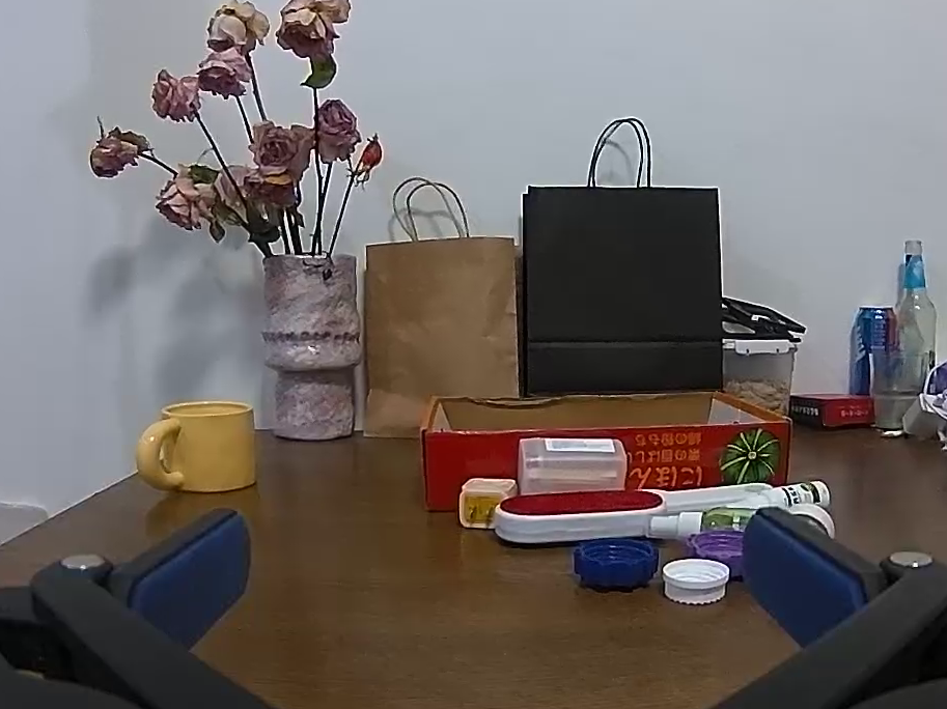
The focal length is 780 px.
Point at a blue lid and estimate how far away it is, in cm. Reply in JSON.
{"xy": [615, 563], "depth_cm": 46.1}
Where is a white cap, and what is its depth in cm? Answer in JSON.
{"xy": [696, 578], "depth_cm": 43.4}
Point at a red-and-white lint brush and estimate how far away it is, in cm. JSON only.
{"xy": [587, 516], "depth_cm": 54.9}
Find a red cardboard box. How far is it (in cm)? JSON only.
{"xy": [472, 455], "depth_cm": 64.0}
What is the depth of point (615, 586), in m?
0.468
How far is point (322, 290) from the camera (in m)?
0.968
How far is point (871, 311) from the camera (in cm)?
105.3
